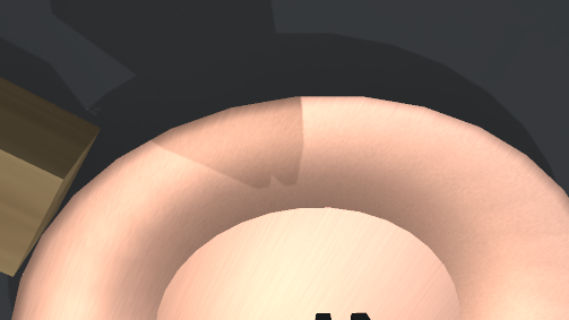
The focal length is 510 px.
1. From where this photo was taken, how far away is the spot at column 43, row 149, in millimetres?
about 111mm
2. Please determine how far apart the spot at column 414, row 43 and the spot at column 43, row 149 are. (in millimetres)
about 91mm
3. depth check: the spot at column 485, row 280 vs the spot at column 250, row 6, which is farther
the spot at column 485, row 280
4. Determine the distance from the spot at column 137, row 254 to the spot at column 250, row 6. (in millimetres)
about 72mm
